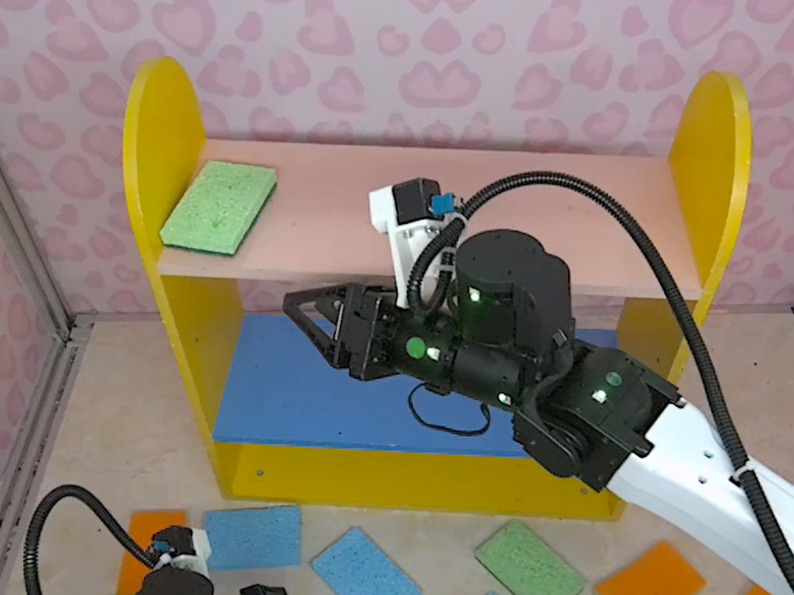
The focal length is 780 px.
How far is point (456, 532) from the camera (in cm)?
98.8
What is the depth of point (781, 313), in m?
1.250
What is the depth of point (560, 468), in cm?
50.1
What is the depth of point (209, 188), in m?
0.747
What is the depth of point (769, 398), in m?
1.135
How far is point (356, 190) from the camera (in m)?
0.577
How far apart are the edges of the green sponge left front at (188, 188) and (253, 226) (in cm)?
8.2
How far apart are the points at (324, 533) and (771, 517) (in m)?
0.617
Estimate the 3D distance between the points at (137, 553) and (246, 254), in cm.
28.6
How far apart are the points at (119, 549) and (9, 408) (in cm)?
54.9
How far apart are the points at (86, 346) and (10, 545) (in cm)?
33.2
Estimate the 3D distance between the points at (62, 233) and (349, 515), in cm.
59.7
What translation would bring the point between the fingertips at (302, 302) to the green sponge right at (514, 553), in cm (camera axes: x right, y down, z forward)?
22.0, 27.3, 31.0
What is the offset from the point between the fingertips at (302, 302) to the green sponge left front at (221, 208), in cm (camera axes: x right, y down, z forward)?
-8.6, -9.7, 9.0
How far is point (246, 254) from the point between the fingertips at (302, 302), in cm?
11.2
